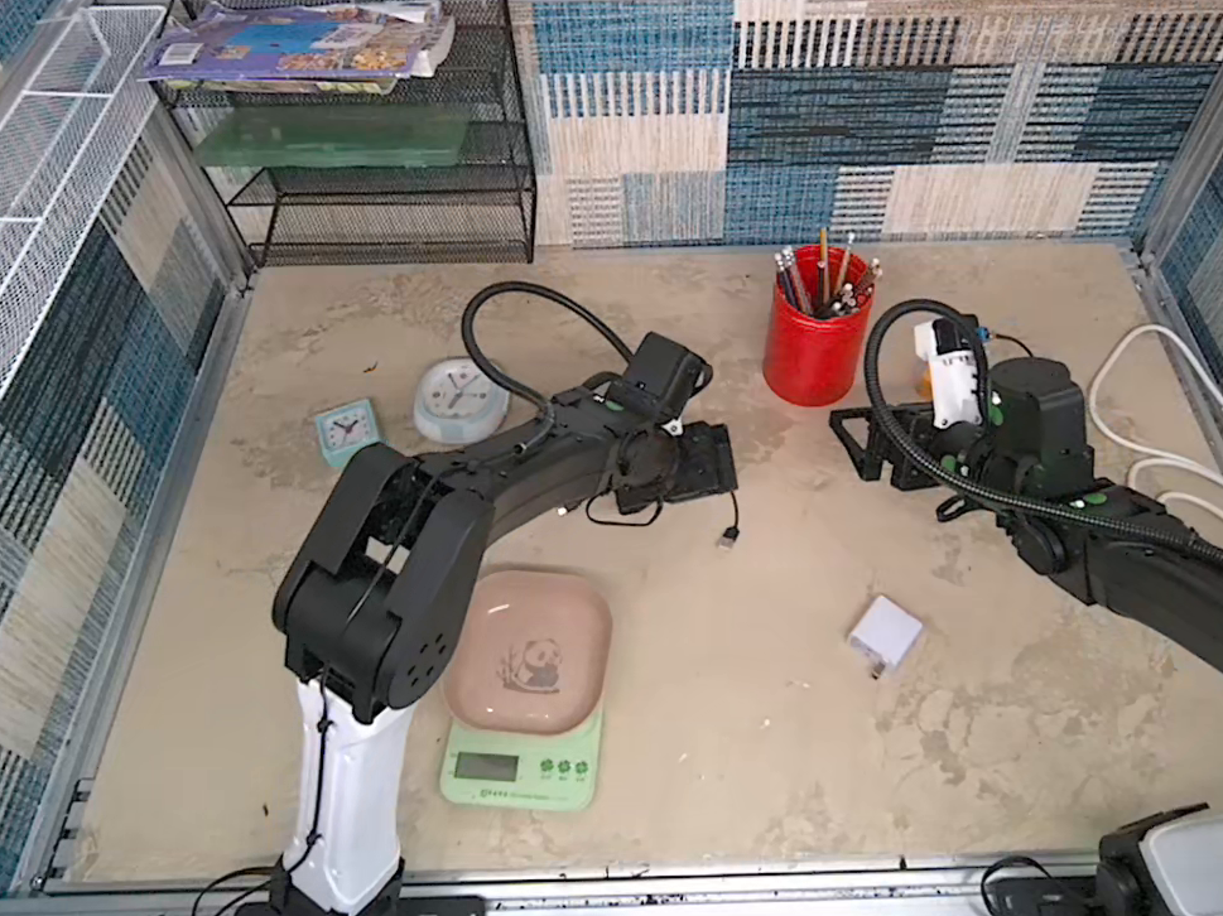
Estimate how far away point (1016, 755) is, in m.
0.842
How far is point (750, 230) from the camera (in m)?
1.250
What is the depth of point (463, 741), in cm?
82.6
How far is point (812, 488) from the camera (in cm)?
101.7
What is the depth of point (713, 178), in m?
1.193
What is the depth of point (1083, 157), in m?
1.176
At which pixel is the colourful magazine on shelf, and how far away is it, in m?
(306, 42), 0.843 m
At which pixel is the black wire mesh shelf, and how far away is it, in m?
(439, 160), 0.962 m
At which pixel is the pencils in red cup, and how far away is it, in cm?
(823, 290), 103.6 cm
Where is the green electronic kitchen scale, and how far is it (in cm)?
(566, 765), 81.7 cm
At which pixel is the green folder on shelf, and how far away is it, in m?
(244, 135), 1.015 m
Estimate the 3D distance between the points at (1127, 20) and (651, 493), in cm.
72.6
